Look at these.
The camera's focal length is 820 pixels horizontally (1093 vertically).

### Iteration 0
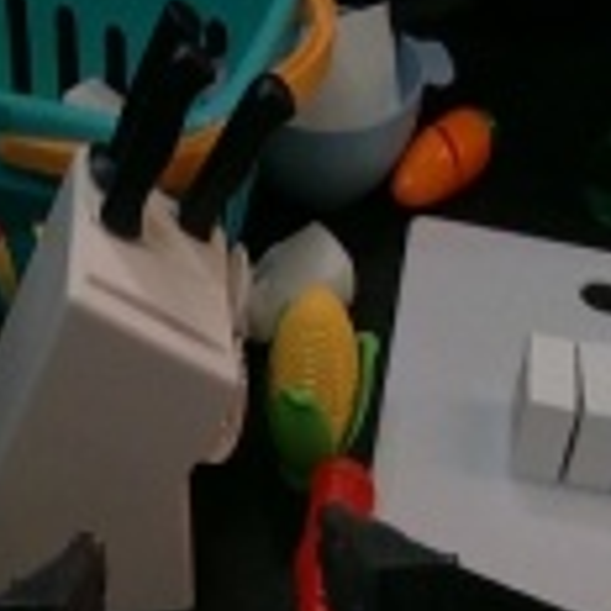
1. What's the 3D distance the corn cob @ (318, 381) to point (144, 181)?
111 mm.
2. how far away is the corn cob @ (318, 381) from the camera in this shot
350 mm.

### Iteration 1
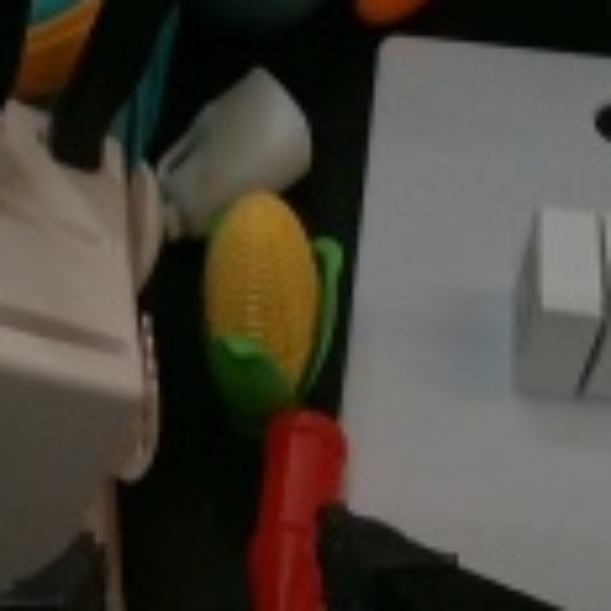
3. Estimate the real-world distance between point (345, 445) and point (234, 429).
44 mm.
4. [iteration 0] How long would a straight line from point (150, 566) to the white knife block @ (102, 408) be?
68 mm.
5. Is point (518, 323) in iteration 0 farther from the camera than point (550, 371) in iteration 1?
Yes.
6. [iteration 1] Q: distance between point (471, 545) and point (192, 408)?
108 mm.
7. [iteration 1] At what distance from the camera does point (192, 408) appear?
311 mm.
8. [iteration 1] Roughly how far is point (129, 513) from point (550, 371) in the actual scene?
156 mm.
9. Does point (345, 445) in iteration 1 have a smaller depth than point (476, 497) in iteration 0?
Yes.
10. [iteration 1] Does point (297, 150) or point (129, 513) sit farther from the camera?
Point (297, 150).
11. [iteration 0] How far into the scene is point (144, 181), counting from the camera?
274 mm.
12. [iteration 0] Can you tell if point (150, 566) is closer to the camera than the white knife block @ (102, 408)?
No.
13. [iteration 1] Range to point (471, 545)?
286 mm.
